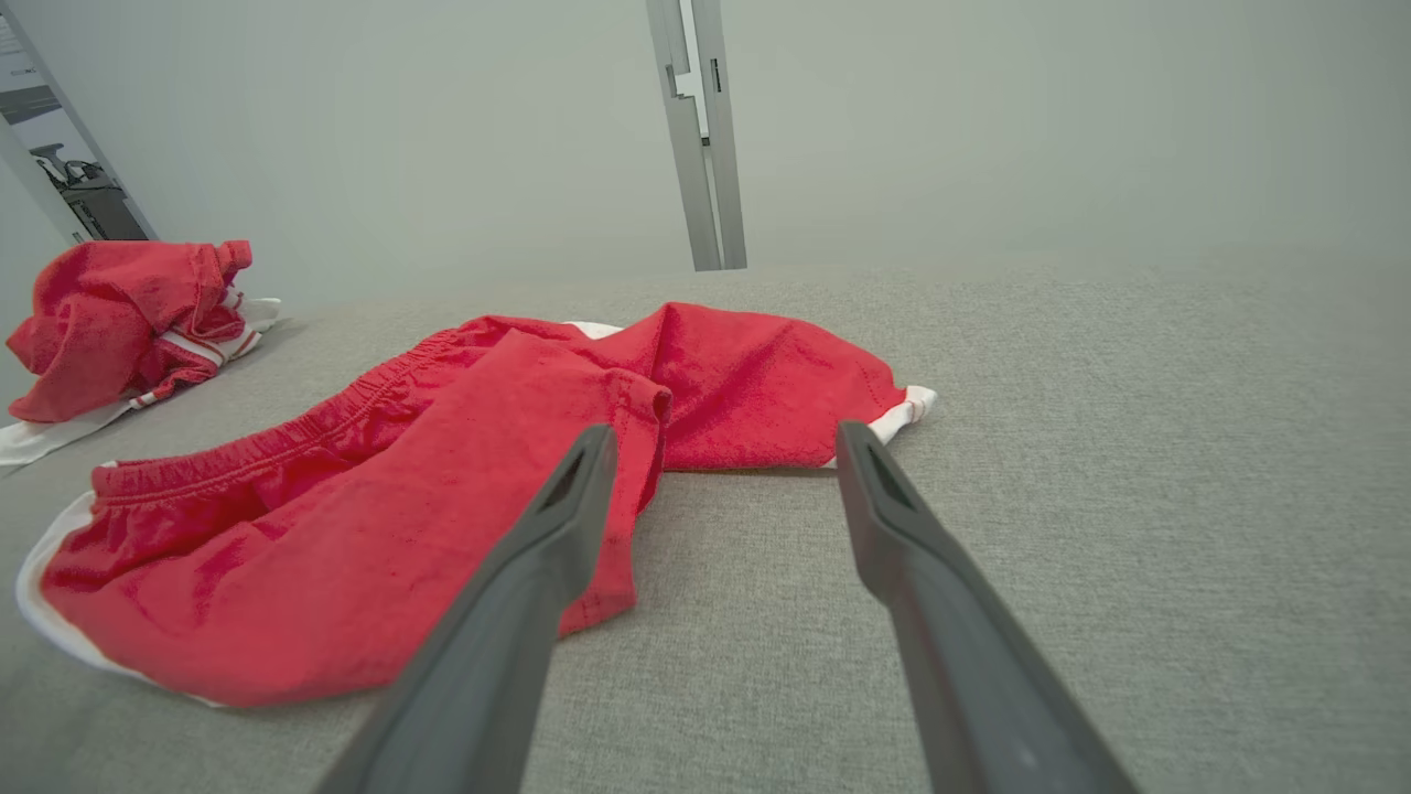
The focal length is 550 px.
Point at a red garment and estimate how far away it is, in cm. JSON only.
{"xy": [119, 290], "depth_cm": 38.6}
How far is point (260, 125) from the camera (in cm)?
77.1
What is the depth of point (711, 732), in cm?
16.5
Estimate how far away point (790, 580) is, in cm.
19.8
